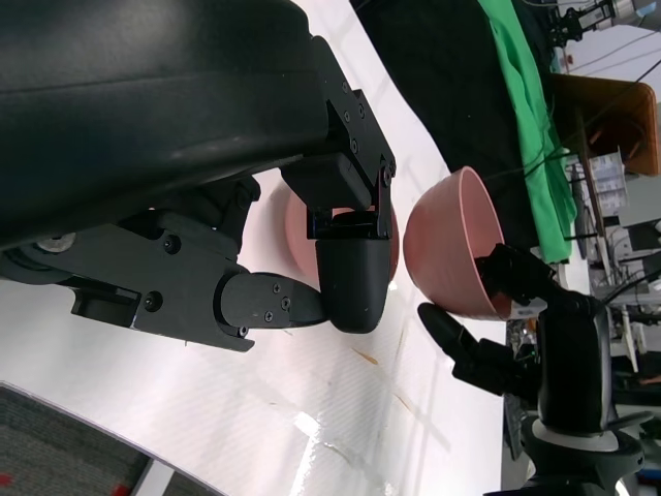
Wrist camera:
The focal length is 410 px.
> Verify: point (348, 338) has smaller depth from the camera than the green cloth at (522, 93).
yes
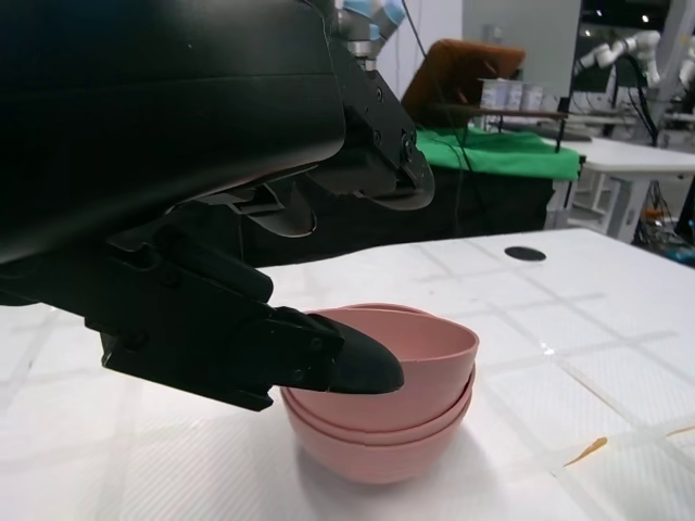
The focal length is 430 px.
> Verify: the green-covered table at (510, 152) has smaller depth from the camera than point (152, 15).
no
